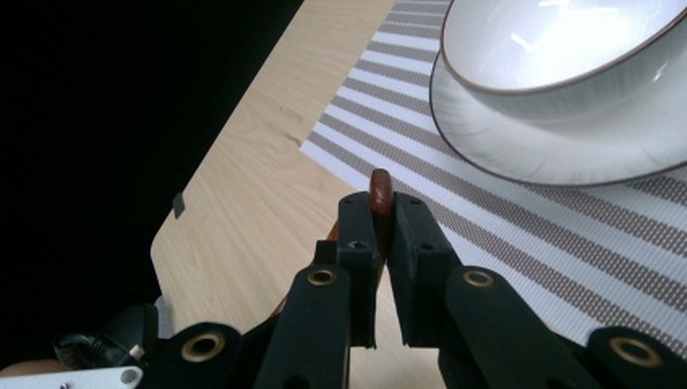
Tell me the distance between the camera and the spot at pixel (383, 205). In cm, please.
10.1 cm
What's the range from the camera to the handle at (381, 193) in cm?
10.3 cm
Distance from camera: which is greater, the spot at pixel (164, 316) or the spot at pixel (316, 287)?
the spot at pixel (164, 316)
How much distance separates the camera from the spot at pixel (263, 55) in cm?
59.8 cm
Find the depth of the spot at pixel (389, 347). In cm, please.
23.3 cm
For the spot at pixel (456, 140) and the spot at pixel (665, 232), which is farther from the camera?
the spot at pixel (456, 140)
